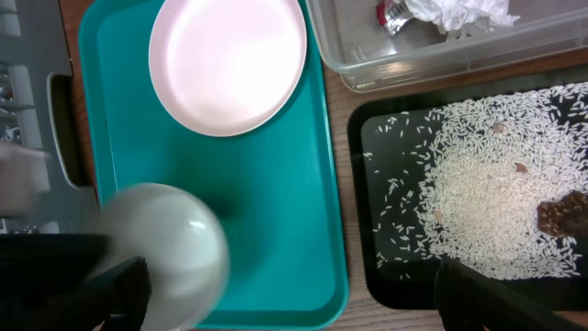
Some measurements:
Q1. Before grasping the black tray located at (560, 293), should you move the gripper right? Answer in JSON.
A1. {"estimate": true}

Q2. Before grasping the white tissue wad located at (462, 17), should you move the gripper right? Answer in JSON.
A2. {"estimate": true}

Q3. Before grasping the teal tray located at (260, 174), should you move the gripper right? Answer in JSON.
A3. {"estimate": false}

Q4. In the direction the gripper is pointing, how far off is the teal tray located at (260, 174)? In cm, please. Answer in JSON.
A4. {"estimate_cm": 22.8}

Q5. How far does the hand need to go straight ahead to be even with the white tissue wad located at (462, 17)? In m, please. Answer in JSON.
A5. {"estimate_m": 0.177}

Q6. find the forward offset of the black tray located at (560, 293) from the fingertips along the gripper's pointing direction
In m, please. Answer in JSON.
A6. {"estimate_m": 0.120}

